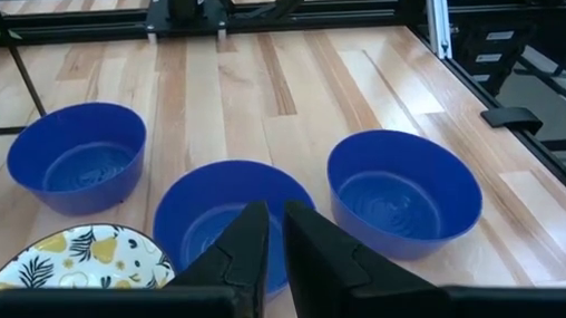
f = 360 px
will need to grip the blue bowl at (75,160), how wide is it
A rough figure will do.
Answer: 12 centimetres
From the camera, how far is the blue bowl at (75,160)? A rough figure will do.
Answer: 38 centimetres
